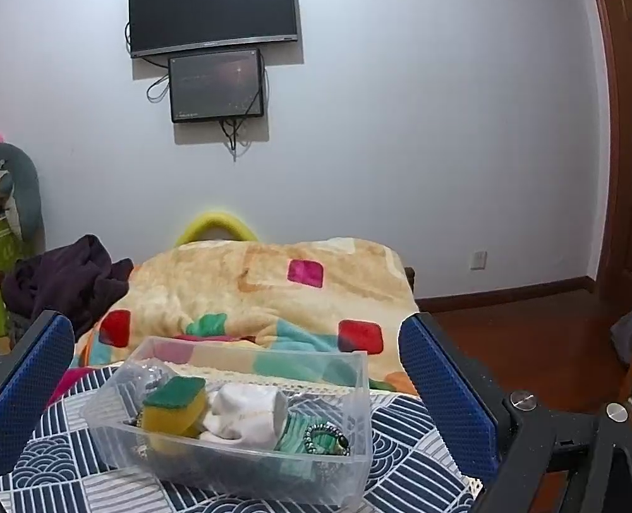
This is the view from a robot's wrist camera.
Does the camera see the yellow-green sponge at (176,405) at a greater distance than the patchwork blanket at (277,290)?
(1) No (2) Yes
1
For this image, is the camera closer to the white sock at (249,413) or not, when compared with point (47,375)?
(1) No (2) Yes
1
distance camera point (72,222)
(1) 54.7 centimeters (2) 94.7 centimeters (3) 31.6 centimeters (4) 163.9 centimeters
4
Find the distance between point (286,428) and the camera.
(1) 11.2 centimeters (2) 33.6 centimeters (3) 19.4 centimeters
2
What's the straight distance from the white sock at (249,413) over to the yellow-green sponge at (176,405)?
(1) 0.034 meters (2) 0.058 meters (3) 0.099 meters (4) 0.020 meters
2
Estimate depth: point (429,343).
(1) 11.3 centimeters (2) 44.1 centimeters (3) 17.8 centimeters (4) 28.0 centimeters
1
